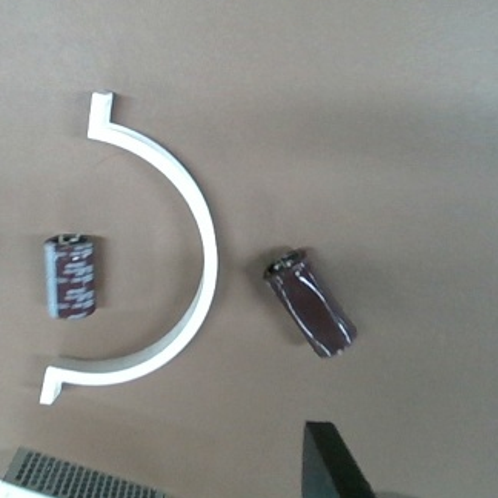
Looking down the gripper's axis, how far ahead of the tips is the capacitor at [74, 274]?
19.8 cm
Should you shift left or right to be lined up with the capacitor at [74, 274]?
Left
